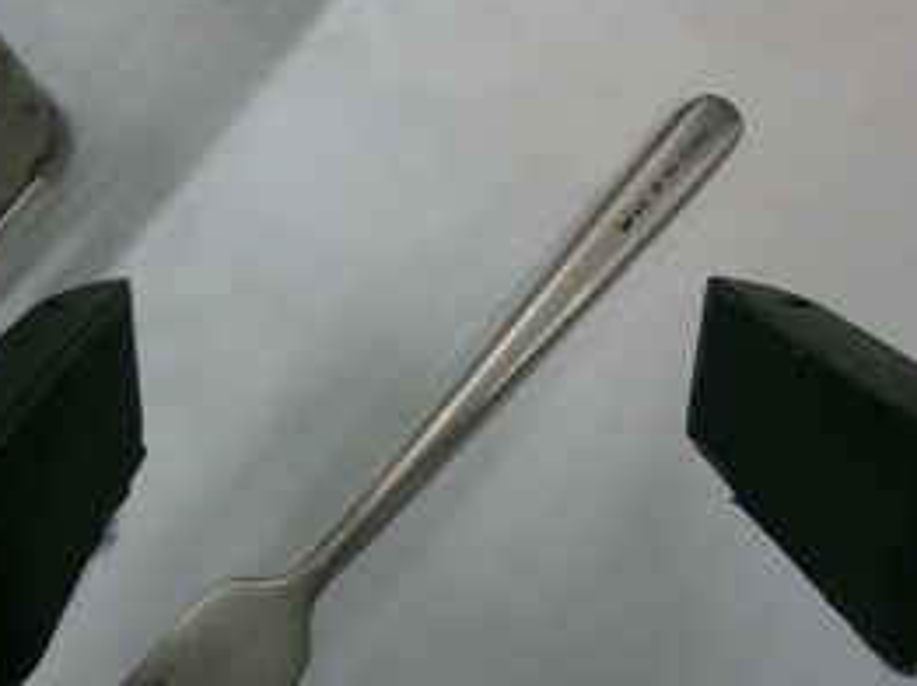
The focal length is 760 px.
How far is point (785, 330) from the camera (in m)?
0.08
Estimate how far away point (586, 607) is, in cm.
13.8
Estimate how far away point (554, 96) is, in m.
0.16
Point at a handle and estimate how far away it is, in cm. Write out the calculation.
Pixel: (694, 141)
Endpoints: (299, 572), (727, 105)
Apparent size = √((727 - 299)² + (572 - 105)²) = 633 px
Physical size ≈ 12.7 cm
Depth = focal length · physical size / apparent size = 760 · 12.7 / 633 = 15.2 cm
